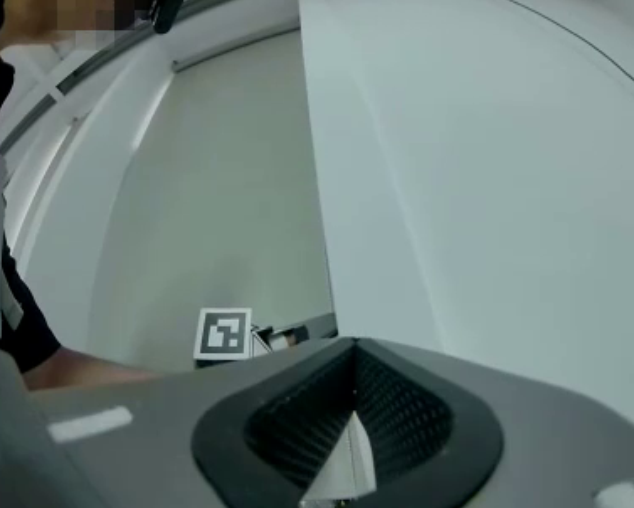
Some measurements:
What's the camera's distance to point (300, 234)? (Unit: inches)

Around 22.2 inches.

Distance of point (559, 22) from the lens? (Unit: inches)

Around 13.5 inches.

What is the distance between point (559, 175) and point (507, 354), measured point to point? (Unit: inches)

Around 9.7 inches.

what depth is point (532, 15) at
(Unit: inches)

Around 14.9 inches.

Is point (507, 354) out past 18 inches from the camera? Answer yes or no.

No.

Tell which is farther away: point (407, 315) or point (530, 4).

Point (530, 4).

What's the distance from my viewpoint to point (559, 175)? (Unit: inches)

Around 9.2 inches.

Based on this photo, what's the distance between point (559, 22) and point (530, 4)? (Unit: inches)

Around 6.6 inches.

